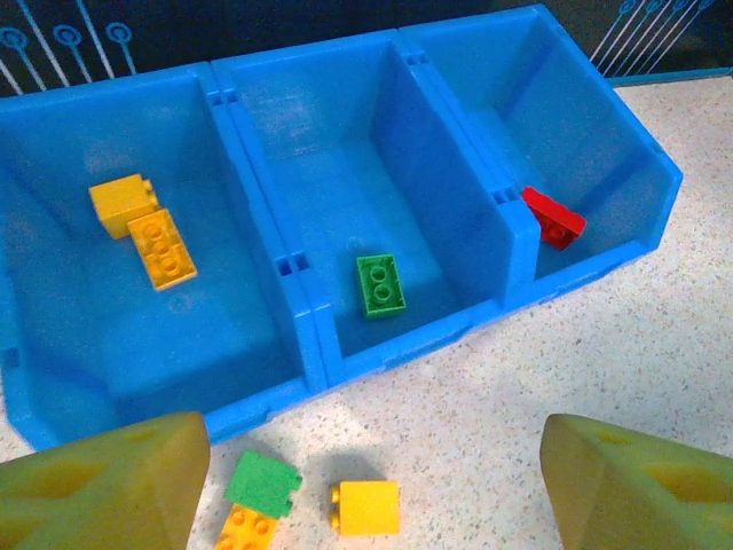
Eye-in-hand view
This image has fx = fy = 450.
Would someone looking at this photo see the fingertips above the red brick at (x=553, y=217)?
No.

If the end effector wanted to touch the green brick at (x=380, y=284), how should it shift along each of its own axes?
Go 0.6cm right, 9.9cm down and 25.1cm forward.

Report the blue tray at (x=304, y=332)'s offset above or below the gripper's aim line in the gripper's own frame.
It's 7.3cm down in the gripper's frame.

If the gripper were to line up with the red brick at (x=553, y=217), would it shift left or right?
Right, that's it.

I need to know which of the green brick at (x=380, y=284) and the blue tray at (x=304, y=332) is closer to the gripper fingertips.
The closer one is the blue tray.

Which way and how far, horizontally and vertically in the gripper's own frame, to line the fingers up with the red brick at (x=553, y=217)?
Shift 16.2cm right and 6.4cm down.

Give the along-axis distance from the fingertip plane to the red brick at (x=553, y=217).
31.8cm from the fingertips.

